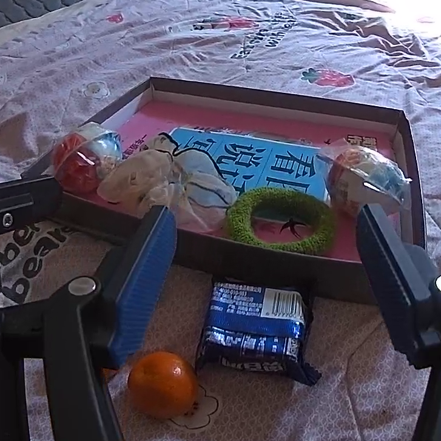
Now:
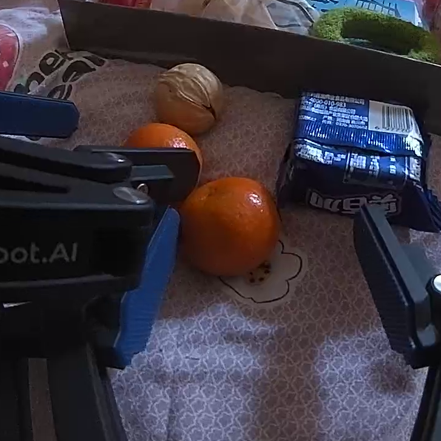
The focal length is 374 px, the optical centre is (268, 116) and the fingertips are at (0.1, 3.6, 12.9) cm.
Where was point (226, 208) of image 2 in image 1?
[158, 384]
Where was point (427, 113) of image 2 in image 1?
[317, 285]
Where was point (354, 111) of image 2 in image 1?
[252, 299]
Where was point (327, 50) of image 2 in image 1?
[235, 247]
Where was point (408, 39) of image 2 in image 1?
[309, 214]
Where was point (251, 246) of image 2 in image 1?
[178, 402]
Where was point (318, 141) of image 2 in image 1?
[222, 327]
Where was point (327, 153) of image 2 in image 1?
[228, 337]
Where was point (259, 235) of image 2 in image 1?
[184, 395]
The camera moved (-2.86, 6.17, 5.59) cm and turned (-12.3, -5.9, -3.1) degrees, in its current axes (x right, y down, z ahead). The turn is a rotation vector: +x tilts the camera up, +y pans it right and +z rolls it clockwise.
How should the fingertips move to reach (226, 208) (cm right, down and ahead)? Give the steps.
In image 1: (158, 384)
Lens distortion: too large to triangulate
Depth by eye ≈ 12.0 cm
Right of the camera = (x − centre x) × depth / focal length = (226 − 268) × 12.0 / 374 = -1.3 cm
Down from the camera = (y − centre y) × depth / focal length = (208 − 116) × 12.0 / 374 = 3.0 cm
From the fingertips = (right, down, depth) − fingertips = (-1.3, 3.0, 12.0) − (0.1, 3.6, 12.9) = (-1.4, -0.6, -0.9) cm
Would the fingertips close on that exact spot? yes
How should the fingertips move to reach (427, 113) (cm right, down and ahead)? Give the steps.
In image 1: (317, 285)
Lens distortion: too large to triangulate
Depth by eye ≈ 17.0 cm
Right of the camera ≈ 7.7 cm
Down from the camera ≈ -0.2 cm
From the fingertips = (right, down, depth) − fingertips = (7.7, -0.2, 17.0) − (0.1, 3.6, 12.9) = (7.6, -3.8, 4.1) cm
Would the fingertips close on that exact spot? no
